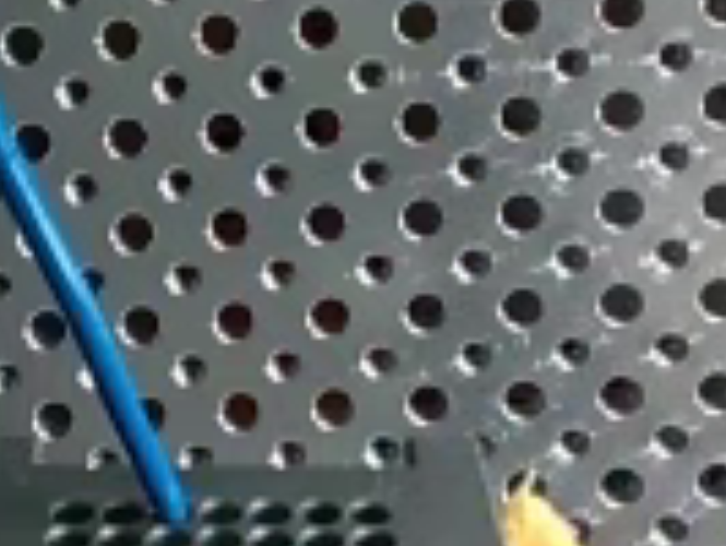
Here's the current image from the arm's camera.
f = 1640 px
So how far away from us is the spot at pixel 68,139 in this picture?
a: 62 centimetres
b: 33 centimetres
b
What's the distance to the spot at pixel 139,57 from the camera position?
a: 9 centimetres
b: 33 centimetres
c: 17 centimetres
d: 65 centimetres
b
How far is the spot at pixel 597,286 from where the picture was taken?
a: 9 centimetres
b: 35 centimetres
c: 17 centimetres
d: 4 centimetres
b
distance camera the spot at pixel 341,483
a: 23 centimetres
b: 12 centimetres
b
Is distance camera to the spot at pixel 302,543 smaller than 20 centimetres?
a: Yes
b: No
a
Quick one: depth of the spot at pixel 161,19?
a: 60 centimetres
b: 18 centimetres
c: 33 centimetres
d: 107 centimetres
c
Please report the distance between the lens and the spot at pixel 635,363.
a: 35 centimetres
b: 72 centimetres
a
